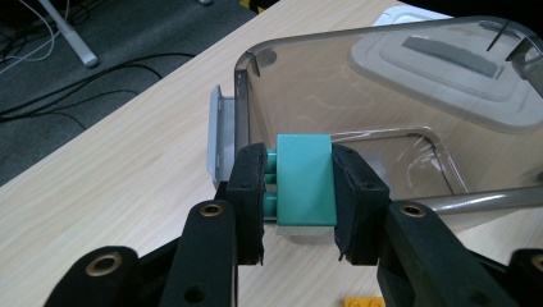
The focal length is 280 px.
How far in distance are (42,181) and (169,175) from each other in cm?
16.3

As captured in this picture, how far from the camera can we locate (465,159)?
0.31 meters

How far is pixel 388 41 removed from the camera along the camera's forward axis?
0.24 m

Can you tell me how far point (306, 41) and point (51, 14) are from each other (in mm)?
1896

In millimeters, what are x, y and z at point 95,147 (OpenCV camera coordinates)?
(-230, -8, 362)

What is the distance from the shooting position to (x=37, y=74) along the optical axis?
145.9 centimetres

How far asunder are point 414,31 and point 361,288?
9.02 inches

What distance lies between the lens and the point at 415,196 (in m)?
0.29

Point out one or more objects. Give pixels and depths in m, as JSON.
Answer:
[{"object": "smooth teal plastic brick", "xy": [306, 178], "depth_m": 0.097}]

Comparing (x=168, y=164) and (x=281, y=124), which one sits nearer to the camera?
(x=281, y=124)

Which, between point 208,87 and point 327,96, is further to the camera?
point 208,87

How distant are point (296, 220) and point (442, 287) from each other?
4.8 cm

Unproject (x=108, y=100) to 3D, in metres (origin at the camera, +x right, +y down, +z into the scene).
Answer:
(-0.778, -0.255, 1.317)

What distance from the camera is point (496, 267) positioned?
0.205 feet

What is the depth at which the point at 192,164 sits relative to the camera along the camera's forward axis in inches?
13.16

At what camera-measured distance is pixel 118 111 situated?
1.287ft

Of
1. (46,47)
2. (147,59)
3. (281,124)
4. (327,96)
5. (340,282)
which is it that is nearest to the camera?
(340,282)

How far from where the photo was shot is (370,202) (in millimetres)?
75
